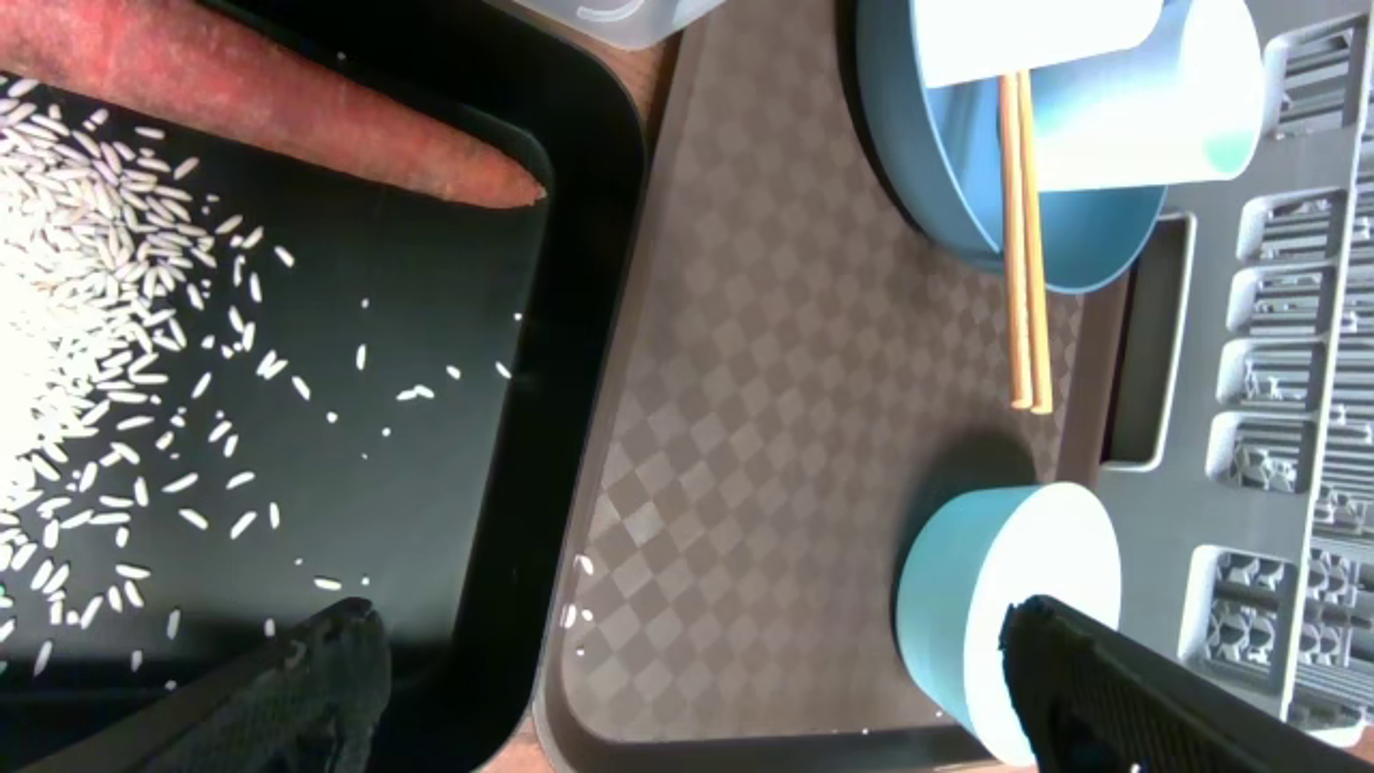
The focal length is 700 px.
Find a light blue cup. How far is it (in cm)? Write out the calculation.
Position in the image: (1014, 544)
Endpoints: (941, 705), (1075, 485)
Apparent size = sqrt((1075 - 941)^2 + (705 - 485)^2) = 258 px
Real size ≈ 10.8 cm
Depth = focal length * real size / apparent size = 700 * 10.8 / 258 = 29.3 cm
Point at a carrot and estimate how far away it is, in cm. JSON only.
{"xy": [159, 56], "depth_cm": 14.0}
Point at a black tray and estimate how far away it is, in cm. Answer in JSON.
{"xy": [393, 516], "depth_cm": 18.9}
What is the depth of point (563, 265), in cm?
20.2
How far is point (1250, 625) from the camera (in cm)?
33.3
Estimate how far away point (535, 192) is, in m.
0.195
